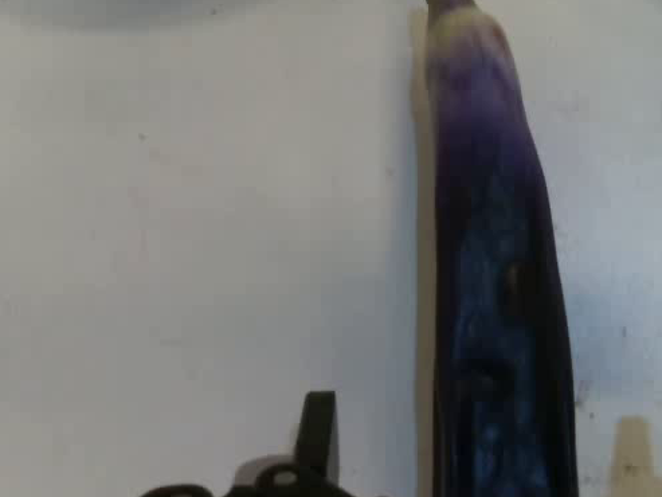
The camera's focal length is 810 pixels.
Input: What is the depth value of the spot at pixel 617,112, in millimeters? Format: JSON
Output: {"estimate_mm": 250}
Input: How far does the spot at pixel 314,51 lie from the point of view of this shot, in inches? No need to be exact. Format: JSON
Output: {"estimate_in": 11}
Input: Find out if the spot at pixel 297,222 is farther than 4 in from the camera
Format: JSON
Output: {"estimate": true}
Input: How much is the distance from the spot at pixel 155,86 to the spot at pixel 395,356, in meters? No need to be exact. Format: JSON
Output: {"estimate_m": 0.12}
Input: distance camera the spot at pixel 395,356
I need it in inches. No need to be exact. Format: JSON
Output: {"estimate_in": 10}
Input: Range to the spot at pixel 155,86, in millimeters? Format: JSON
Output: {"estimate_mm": 277}
